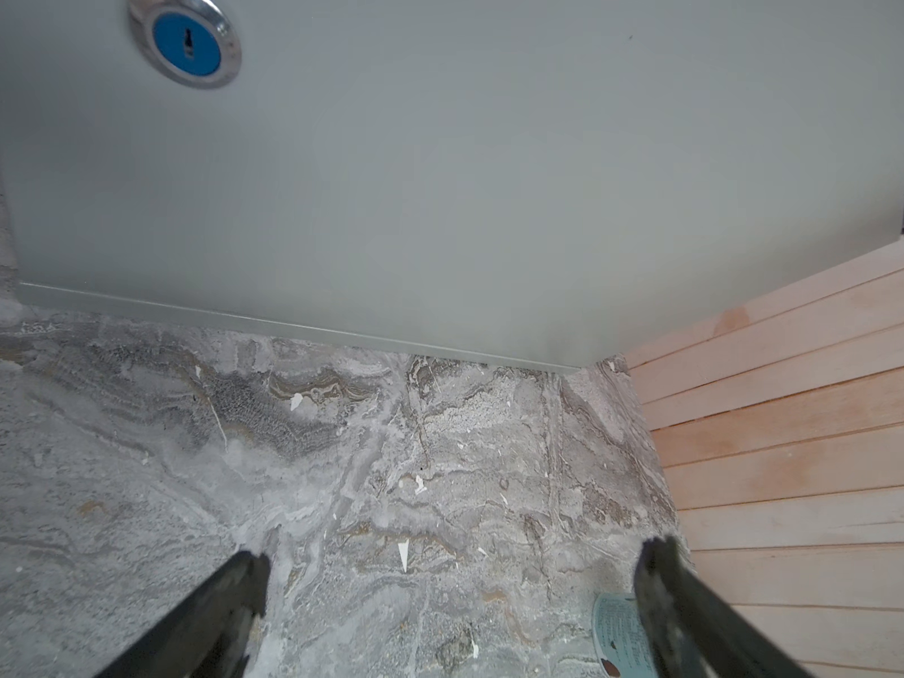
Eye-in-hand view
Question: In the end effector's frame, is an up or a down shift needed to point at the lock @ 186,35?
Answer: Up

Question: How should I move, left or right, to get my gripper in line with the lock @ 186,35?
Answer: Left

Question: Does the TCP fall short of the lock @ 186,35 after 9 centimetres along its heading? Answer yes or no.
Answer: No

